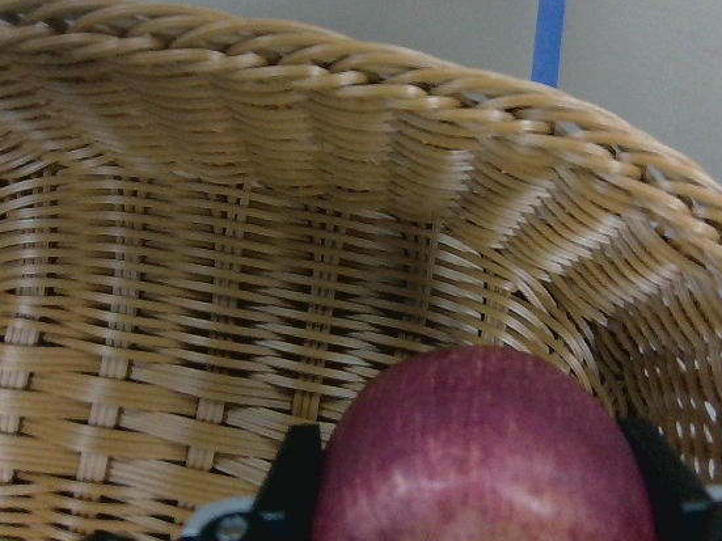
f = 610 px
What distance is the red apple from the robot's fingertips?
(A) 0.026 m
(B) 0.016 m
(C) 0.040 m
(C) 0.040 m
